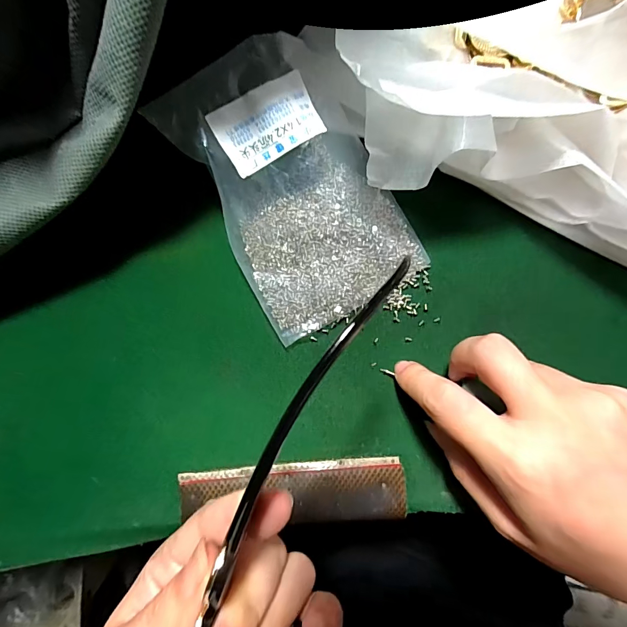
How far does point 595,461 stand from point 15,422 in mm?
271

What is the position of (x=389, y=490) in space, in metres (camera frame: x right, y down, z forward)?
(0.041, 0.095, 0.199)

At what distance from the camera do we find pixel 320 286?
197mm

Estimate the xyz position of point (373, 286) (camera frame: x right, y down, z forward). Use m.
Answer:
(0.032, -0.015, 0.201)

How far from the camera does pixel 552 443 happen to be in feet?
0.454

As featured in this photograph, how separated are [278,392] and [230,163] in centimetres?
11.8

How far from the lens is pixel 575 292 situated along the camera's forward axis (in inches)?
8.22

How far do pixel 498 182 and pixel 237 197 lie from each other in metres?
0.132

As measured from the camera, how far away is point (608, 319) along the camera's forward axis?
209mm

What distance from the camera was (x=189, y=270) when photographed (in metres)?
0.204

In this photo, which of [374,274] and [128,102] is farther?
[374,274]

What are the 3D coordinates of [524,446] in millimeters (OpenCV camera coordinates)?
(80, 50, 141)

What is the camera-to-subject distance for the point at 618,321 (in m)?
0.209

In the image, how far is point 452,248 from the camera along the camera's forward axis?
8.11 inches

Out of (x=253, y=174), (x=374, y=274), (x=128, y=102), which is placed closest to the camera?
(x=128, y=102)

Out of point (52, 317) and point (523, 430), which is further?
point (52, 317)

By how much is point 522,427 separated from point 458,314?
0.077 m

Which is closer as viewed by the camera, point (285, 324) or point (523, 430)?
point (523, 430)

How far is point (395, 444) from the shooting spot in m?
0.204

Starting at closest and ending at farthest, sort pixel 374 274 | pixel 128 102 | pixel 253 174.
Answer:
pixel 128 102, pixel 253 174, pixel 374 274

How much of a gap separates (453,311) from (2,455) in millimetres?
256

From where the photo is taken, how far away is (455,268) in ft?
0.678

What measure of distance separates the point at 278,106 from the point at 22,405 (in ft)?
0.674
